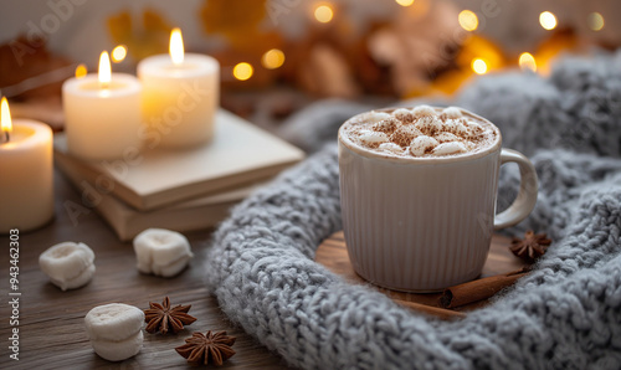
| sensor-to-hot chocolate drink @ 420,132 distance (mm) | 597 |
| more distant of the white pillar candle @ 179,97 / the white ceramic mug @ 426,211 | white pillar candle |
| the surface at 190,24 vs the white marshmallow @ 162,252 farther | surface at 190,24 |
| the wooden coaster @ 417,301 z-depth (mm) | 597 |
